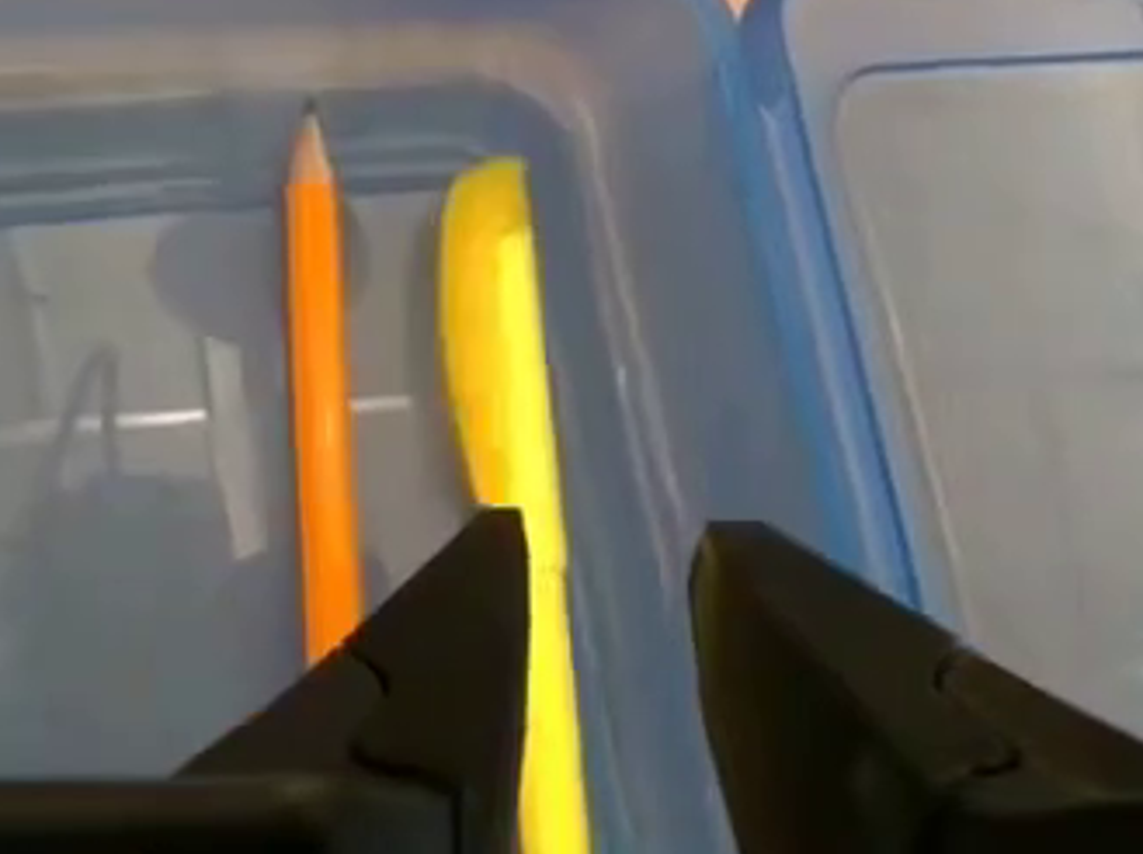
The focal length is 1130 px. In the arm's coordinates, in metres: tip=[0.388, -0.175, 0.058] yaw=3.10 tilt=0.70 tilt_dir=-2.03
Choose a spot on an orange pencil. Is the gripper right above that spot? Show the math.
Orange pencil: pixel (317, 387)
Where the gripper would land: (436, 586)
Gap right in the picture ≈ -0.019 m
Gap up in the picture ≈ 0.027 m
Picture right, in the arm's axes = (cos(yaw), sin(yaw)) = (cos(3.10), sin(3.10)) = (-0.999, 0.042)
Picture up, in the arm's axes = (-sin(yaw), cos(yaw)) = (-0.042, -0.999)
Move = gap right · picture right + gap up · picture up = -0.019 · (-0.999, 0.042) + 0.027 · (-0.042, -0.999) = (0.018, -0.028) m
Goal = tip + move = (0.388, -0.175) + (0.018, -0.028) = (0.406, -0.203) m
Length of the move = √(0.018² + (-0.028)²) = 0.033 m
Lined up (within 0.02 m)? 0.033 ≥ 0.02, so no
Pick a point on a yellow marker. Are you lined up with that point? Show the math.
Yellow marker: pixel (508, 421)
Where the gripper would land: (436, 586)
Gap right in the picture ≈ 0.008 m
Gap up in the picture ≈ 0.023 m
Picture right, in the arm's axes = (cos(yaw), sin(yaw)) = (cos(3.10), sin(3.10)) = (-0.999, 0.042)
Picture up, in the arm's axes = (-sin(yaw), cos(yaw)) = (-0.042, -0.999)
Move = gap right · picture right + gap up · picture up = 0.008 · (-0.999, 0.042) + 0.023 · (-0.042, -0.999) = (-0.009, -0.023) m
Goal = tip + move = (0.388, -0.175) + (-0.009, -0.023) = (0.379, -0.198) m
Length of the move = √((-0.009)² + (-0.023)²) = 0.025 m
Lined up (within 0.02 m)? 0.025 ≥ 0.02, so no
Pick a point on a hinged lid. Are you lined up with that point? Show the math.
Hinged lid: pixel (1120, 352)
Where the gripper would land: (436, 586)
Gap right in the picture ≈ 0.133 m
Gap up in the picture ≈ 0.046 m
Picture right, in the arm's axes = (cos(yaw), sin(yaw)) = (cos(3.10), sin(3.10)) = (-0.999, 0.042)
Picture up, in the arm's axes = (-sin(yaw), cos(yaw)) = (-0.042, -0.999)
Move = gap right · picture right + gap up · picture up = 0.133 · (-0.999, 0.042) + 0.046 · (-0.042, -0.999) = (-0.135, -0.040) m
Goal = tip + move = (0.388, -0.175) + (-0.135, -0.040) = (0.253, -0.215) m
Length of the move = √((-0.135)² + (-0.040)²) = 0.141 m
Lined up (within 0.02 m)? 0.141 ≥ 0.02, so no
